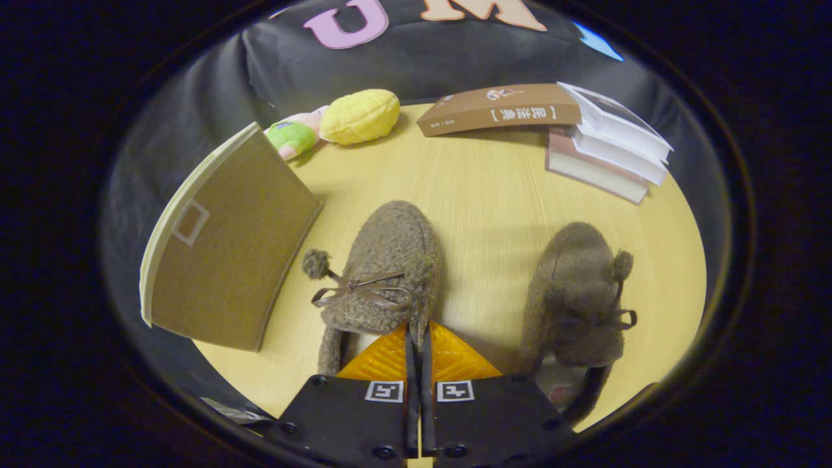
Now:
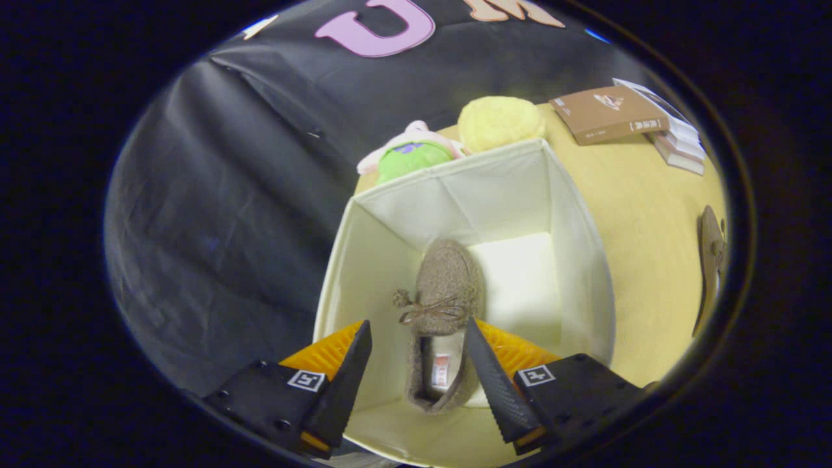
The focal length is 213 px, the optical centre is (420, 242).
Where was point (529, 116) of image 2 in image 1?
[362, 104]
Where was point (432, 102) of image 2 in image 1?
hidden
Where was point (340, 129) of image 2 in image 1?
[287, 103]
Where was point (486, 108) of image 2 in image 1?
[342, 99]
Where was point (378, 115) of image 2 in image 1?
[316, 96]
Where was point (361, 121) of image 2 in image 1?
[303, 99]
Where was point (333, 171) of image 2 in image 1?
hidden
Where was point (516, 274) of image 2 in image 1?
hidden
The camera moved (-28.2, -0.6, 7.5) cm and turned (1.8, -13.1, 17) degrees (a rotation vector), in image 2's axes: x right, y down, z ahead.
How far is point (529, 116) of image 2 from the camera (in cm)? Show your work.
Same point in image 1: (362, 104)
Lens distortion: too large to triangulate
Estimated depth ≈ 24.9 cm
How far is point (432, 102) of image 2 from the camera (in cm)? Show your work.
Same point in image 1: hidden, so can't triangulate
Estimated depth ≈ 52.1 cm
